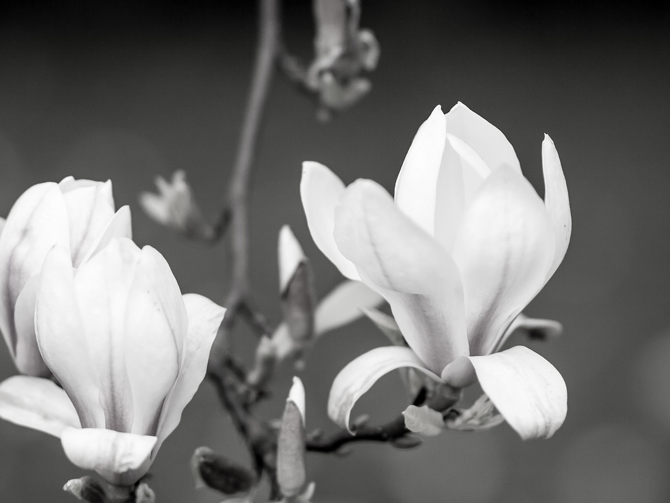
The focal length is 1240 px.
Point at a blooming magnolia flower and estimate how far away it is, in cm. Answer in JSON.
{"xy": [452, 263], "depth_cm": 33.1}
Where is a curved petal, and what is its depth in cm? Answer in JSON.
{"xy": [405, 272], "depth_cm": 33.0}
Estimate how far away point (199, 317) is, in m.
0.357
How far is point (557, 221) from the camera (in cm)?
33.7
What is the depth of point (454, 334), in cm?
35.1
